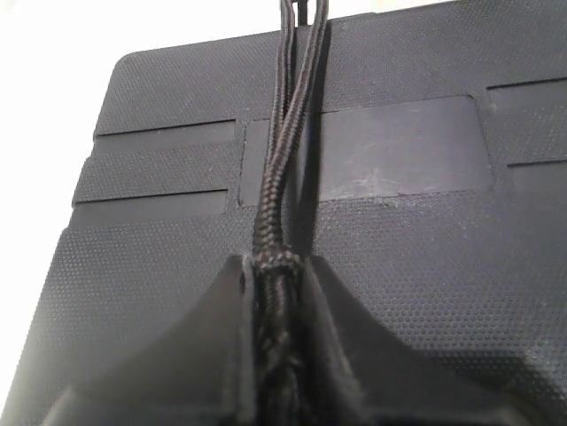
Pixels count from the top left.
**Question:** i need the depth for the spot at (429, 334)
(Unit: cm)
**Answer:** 13.5 centimeters

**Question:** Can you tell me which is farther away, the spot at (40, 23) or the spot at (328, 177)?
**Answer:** the spot at (40, 23)

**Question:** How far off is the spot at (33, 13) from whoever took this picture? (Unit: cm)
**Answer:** 41.9 centimeters

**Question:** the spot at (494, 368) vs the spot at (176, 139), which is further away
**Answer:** the spot at (176, 139)

